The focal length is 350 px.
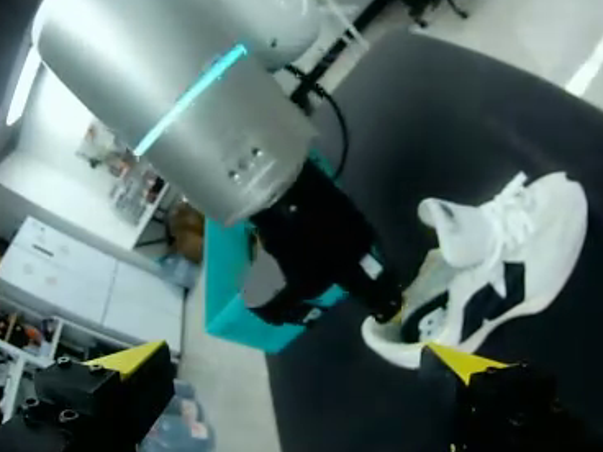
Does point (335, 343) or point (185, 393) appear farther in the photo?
point (185, 393)

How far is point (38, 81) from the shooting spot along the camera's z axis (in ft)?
8.373

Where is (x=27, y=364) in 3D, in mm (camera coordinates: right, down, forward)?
(-2163, 1118, 1936)

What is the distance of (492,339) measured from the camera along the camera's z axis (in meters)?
0.338

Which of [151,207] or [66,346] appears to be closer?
[66,346]

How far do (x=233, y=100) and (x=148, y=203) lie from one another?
3527mm

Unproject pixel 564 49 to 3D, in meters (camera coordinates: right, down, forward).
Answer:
(1.223, -0.802, 1.098)

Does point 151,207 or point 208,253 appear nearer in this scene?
point 208,253

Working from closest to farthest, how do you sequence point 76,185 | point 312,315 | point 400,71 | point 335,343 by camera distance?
point 335,343 < point 312,315 < point 400,71 < point 76,185

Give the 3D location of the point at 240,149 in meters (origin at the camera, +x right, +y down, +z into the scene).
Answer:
(-0.033, -0.041, 0.181)

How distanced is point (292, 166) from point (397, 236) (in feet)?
1.239

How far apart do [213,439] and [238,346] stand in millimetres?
699

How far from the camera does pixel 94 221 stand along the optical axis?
3097 millimetres

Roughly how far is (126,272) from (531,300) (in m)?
3.477

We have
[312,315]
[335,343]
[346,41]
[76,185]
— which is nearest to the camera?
[335,343]

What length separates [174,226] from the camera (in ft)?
11.369

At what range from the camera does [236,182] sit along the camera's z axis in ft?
0.619

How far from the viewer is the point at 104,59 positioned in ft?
0.467

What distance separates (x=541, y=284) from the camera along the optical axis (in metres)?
0.290

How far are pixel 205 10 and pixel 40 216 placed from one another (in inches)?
143.48

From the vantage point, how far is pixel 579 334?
0.842 feet

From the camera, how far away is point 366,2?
8.814 ft

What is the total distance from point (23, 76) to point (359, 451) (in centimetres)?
340.4
